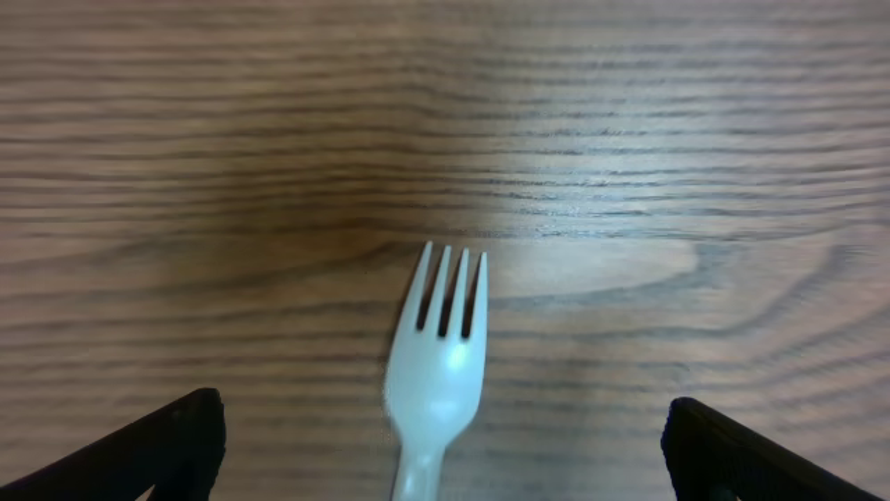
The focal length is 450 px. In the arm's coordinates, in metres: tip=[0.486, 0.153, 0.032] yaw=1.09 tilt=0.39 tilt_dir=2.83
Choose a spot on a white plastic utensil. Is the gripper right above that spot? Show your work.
White plastic utensil: at (437, 363)
Spot straight below the gripper: (449, 370)
Gap right in the image ≈ -0.003 m
Gap up in the image ≈ 0.002 m
Image right, in the arm's axes = (cos(yaw), sin(yaw)) = (cos(1.09), sin(1.09)) = (0.462, 0.887)
Image up, in the arm's axes = (-sin(yaw), cos(yaw)) = (-0.887, 0.462)
Move = gap right * image right + gap up * image up = -0.003 * (0.462, 0.887) + 0.002 * (-0.887, 0.462) = (-0.003, -0.002) m
Target = tip + move = (0.486, 0.153) + (-0.003, -0.002) = (0.483, 0.151) m
Distance to move = sqrt((-0.003)^2 + (-0.002)^2) = 0.004 m
Lined up (within 0.02 m)? 0.004 < 0.02, so yes
